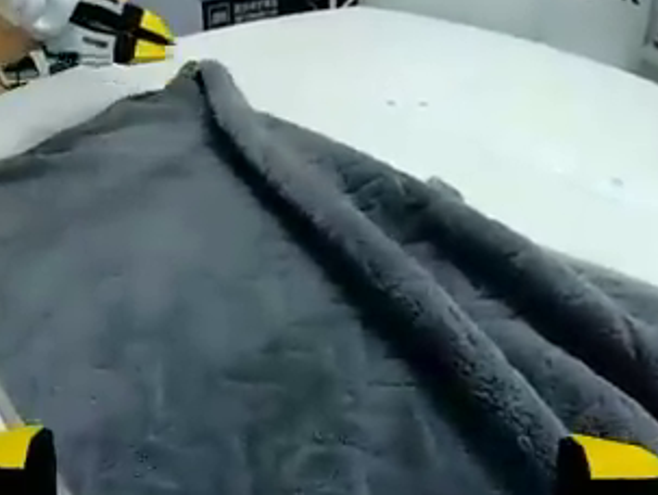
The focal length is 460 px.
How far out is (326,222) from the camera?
23.5cm

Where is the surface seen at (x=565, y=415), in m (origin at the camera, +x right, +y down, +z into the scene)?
(0.095, 0.068, 0.157)

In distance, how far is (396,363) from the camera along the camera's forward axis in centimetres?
18.3

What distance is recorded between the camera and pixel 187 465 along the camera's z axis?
141 millimetres

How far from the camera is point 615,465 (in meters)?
0.080

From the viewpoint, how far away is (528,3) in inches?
79.36

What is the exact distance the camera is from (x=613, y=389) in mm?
165

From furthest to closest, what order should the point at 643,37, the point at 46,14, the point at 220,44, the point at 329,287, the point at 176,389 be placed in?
the point at 643,37 → the point at 220,44 → the point at 46,14 → the point at 329,287 → the point at 176,389

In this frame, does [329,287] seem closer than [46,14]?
Yes

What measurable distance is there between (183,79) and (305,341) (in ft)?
1.183

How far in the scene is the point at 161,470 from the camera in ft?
0.454

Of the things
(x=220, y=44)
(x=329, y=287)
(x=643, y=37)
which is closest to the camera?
(x=329, y=287)

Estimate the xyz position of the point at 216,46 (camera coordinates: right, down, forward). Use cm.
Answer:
(-17.4, -31.1, 64.5)

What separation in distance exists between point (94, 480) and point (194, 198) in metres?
0.183

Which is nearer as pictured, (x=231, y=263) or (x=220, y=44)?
(x=231, y=263)

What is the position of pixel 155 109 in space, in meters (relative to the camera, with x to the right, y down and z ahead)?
(-0.158, -0.125, 0.383)

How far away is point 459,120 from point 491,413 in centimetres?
32.7

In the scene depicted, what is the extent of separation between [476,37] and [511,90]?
13.33 inches

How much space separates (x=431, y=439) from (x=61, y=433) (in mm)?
139

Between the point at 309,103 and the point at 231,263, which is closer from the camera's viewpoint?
the point at 231,263

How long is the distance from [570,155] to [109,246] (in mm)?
379

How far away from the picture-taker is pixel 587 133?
0.420m

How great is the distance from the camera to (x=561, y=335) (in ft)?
0.612
